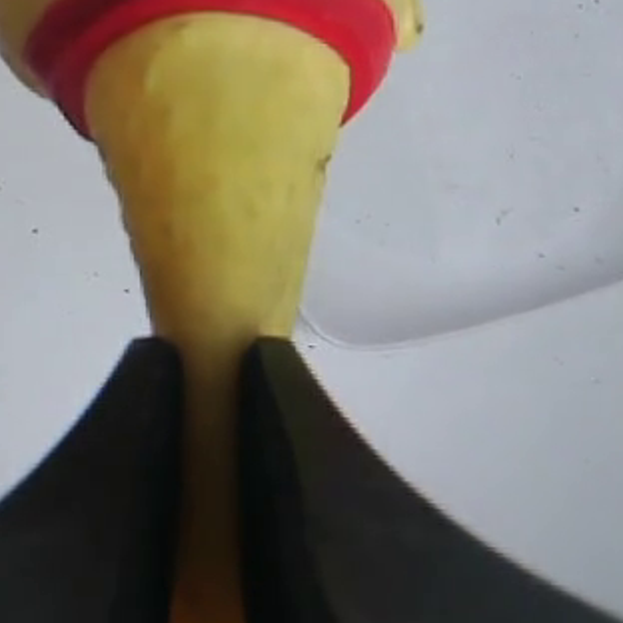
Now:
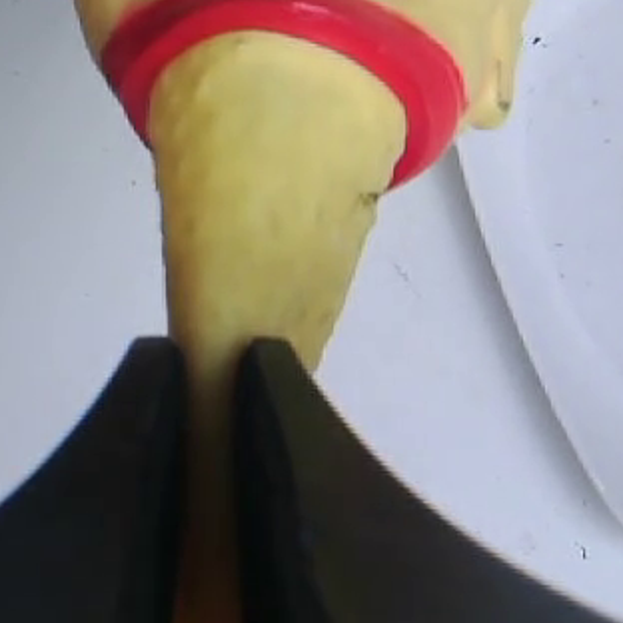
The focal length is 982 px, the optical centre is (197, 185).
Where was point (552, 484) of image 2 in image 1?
hidden
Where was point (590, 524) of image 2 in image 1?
hidden
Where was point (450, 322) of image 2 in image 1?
hidden
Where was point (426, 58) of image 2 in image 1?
moved
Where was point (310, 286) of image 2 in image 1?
moved
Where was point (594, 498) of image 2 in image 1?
hidden
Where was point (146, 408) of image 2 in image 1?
on the gripper
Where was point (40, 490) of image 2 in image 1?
on the gripper
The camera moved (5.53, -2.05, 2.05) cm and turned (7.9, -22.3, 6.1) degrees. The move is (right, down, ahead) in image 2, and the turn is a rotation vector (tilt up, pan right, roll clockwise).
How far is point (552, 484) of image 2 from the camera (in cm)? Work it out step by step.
Same point in image 1: hidden, so can't triangulate
Depth ≈ 34.1 cm
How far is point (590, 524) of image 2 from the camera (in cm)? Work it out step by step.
Same point in image 1: hidden, so can't triangulate
Depth ≈ 33.8 cm
